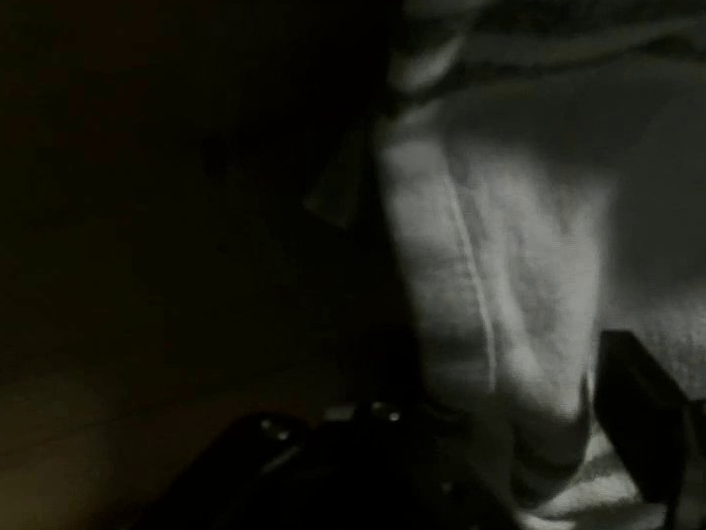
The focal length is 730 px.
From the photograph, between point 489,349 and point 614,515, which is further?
point 614,515

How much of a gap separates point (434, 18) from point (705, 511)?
7.6 cm

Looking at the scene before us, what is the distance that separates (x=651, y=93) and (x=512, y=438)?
0.072m

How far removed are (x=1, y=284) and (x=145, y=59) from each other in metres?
0.047

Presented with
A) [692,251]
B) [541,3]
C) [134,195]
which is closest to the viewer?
[541,3]

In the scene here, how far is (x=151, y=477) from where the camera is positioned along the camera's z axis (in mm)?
156

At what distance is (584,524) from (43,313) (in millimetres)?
128

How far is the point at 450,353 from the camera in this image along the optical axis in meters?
0.128

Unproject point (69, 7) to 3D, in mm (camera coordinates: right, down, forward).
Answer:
(-45, -41, 119)

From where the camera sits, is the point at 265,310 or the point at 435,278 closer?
the point at 435,278

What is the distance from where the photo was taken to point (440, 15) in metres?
0.102

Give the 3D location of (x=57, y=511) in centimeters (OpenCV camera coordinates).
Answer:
(-6.1, 5.1, 15.0)

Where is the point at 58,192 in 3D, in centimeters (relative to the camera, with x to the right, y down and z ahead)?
(-5.1, -1.3, 12.9)

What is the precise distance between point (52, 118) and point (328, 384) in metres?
0.079

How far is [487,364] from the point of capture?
0.421 feet

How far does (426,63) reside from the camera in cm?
10.9

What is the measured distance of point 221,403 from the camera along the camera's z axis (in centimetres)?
15.5

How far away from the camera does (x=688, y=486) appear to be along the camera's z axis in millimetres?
107

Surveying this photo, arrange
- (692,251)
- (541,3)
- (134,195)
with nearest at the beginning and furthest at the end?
(541,3) < (134,195) < (692,251)

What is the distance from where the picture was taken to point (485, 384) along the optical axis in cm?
13.0

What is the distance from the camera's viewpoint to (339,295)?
0.513 feet

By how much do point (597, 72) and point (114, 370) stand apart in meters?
0.107

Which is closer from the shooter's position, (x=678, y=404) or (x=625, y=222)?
(x=678, y=404)
